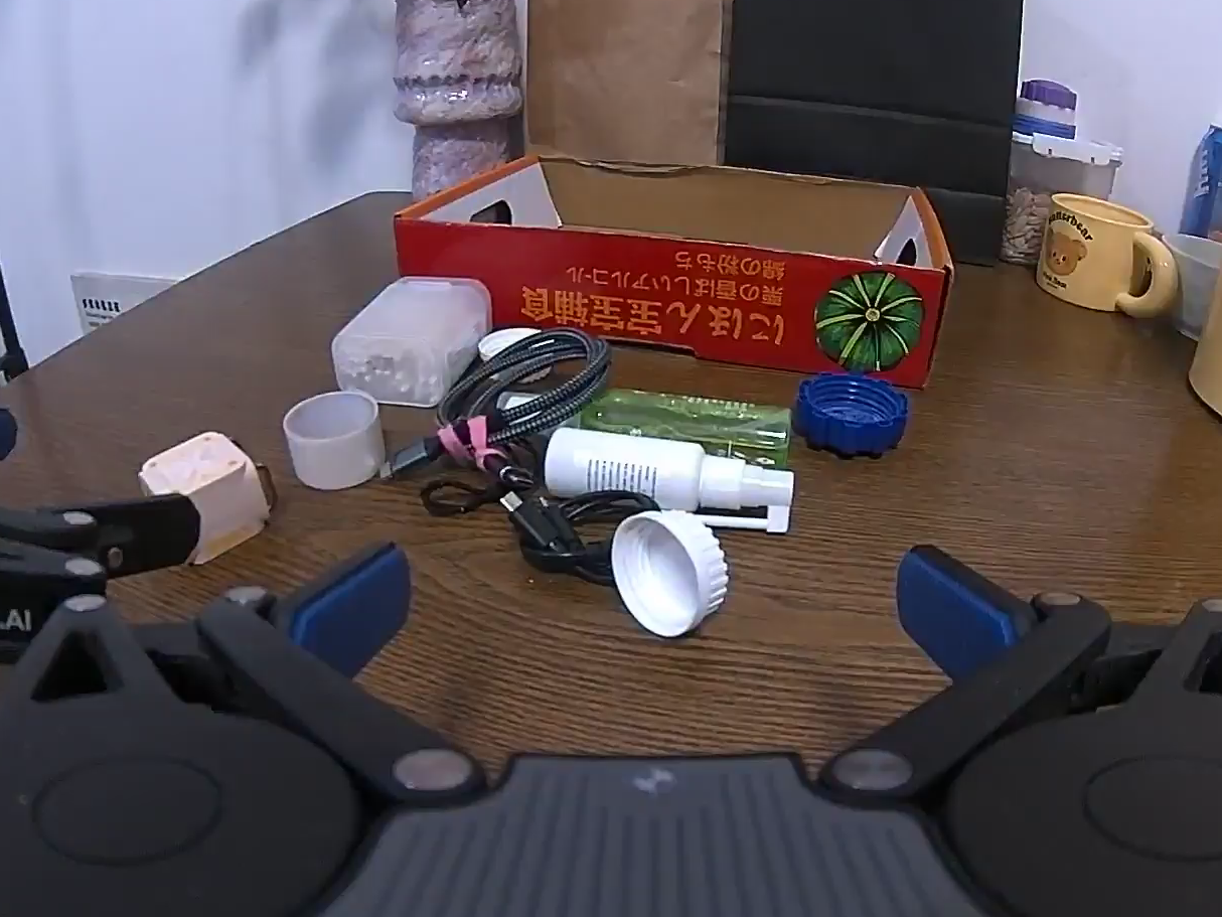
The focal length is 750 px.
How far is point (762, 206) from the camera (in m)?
0.617
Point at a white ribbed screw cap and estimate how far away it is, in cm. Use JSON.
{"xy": [670, 574], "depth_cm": 24.4}
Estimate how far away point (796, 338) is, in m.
0.415
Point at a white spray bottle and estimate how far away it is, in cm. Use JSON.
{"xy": [655, 468], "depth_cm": 29.2}
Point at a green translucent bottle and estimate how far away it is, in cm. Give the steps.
Position in the image: (691, 423)
Endpoints: (593, 400), (792, 440)
Size in pixels = sqrt((792 - 593)^2 + (440 - 400)^2) = 203 px
Actual size ≈ 8.7 cm
Depth = focal length * actual size / size in pixels = 750 * 8.7 / 203 = 32.1 cm
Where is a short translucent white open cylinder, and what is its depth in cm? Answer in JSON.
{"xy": [333, 440], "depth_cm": 30.0}
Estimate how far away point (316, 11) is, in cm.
80.2
